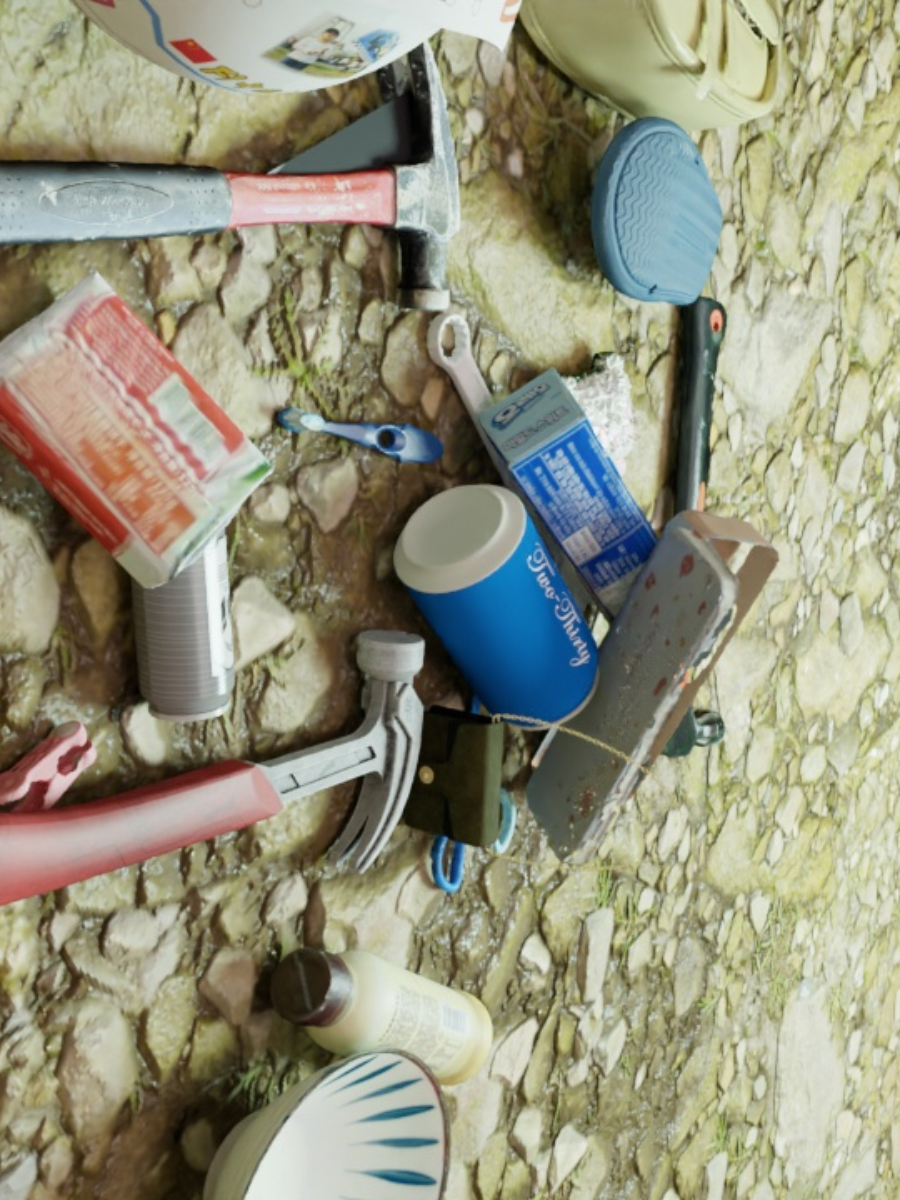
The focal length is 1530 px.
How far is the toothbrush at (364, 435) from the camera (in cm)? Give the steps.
Edges: (281, 425), (444, 449)
True size across the view: about 8.8 cm
Apparent size = sqrt((444 - 281)^2 + (449 - 425)^2) = 165 px
Distance = focal length * true size / apparent size = 1530 * 8.8 / 165 = 81.6 cm
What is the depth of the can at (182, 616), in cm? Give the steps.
Edges: (208, 542), (219, 716)
True size across the view: about 8.0 cm
Apparent size = sqrt((219 - 208)^2 + (716 - 542)^2) = 174 px
Distance = focal length * true size / apparent size = 1530 * 8.0 / 174 = 70.3 cm
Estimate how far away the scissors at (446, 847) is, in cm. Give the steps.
Edges: (485, 709), (434, 885)
True size across the view: about 11.3 cm
Apparent size = sqrt((485 - 434)^2 + (885 - 709)^2) = 183 px
Distance = focal length * true size / apparent size = 1530 * 11.3 / 183 = 94.5 cm
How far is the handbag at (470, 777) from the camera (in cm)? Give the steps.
Edges: (431, 873), (693, 717)
True size across the view: about 16.9 cm
Apparent size = sqrt((693 - 431)^2 + (873 - 717)^2) = 305 px
Distance = focal length * true size / apparent size = 1530 * 16.9 / 305 = 84.8 cm
